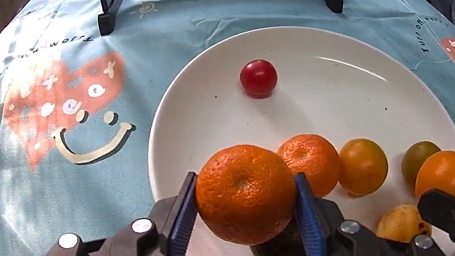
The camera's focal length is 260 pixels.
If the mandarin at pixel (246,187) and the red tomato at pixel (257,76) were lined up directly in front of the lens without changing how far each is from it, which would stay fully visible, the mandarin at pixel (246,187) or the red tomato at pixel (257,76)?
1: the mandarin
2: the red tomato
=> 1: the mandarin
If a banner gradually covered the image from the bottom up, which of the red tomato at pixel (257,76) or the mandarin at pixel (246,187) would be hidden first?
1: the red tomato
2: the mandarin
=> 2: the mandarin
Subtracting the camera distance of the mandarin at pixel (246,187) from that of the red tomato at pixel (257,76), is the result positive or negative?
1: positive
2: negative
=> 1: positive
